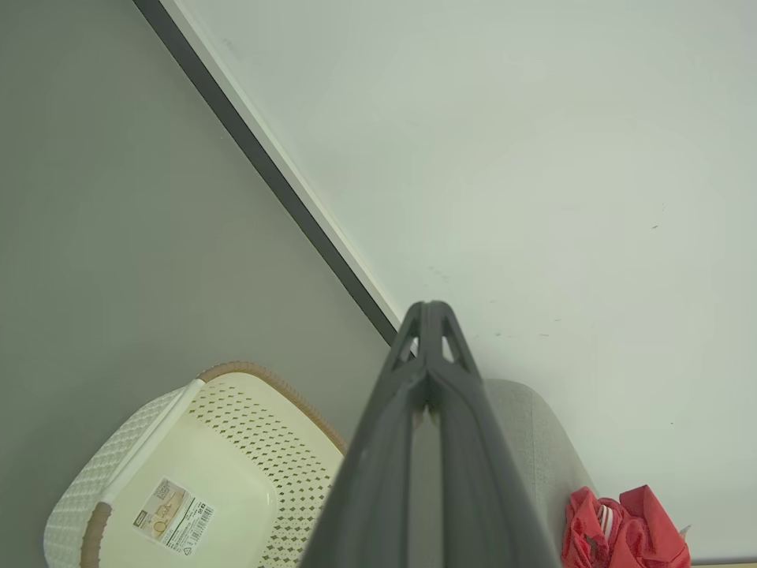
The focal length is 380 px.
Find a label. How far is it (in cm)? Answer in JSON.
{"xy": [175, 515], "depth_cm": 43.6}
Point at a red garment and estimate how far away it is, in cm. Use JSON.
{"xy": [620, 535], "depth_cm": 53.7}
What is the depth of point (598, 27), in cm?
47.6
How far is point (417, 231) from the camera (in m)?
0.685
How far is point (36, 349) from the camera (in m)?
0.355
